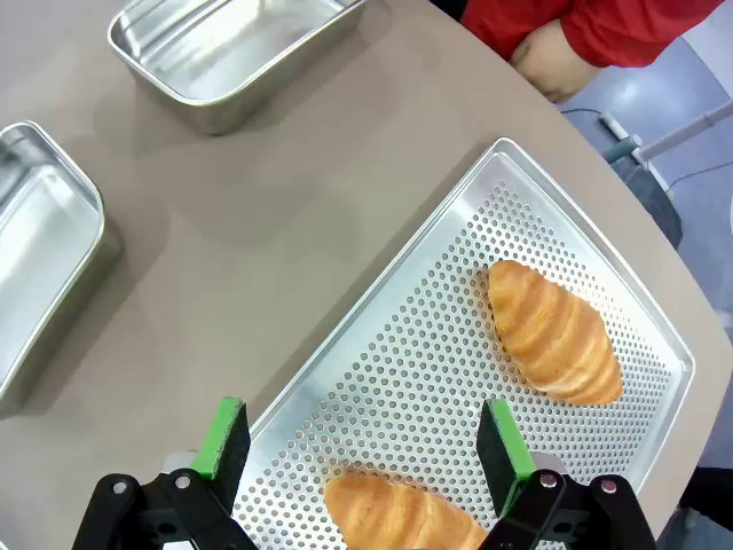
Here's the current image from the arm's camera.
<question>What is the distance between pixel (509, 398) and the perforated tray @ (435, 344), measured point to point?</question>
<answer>7.1 centimeters.</answer>
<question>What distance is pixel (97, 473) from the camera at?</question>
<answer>21.4 centimeters.</answer>
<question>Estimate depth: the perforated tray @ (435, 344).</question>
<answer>27.5 centimeters.</answer>
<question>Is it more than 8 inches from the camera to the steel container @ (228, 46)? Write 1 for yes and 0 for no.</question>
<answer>1</answer>
